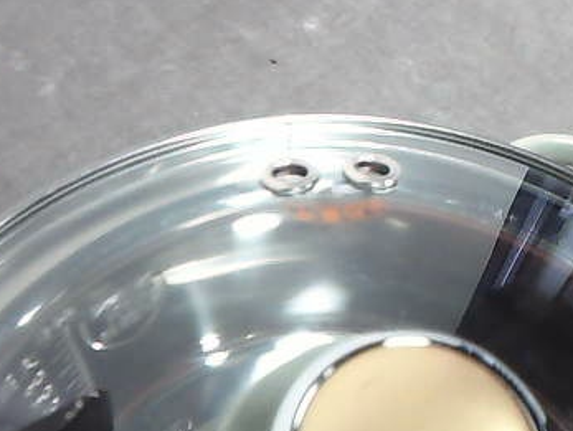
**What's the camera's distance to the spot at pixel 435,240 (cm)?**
22.5 centimeters

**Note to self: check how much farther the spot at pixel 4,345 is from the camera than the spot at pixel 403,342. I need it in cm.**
6.3 centimeters

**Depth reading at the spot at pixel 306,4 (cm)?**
47.8 centimeters

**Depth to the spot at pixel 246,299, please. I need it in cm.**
22.5 centimeters

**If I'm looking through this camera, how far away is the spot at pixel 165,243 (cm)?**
21.3 centimeters

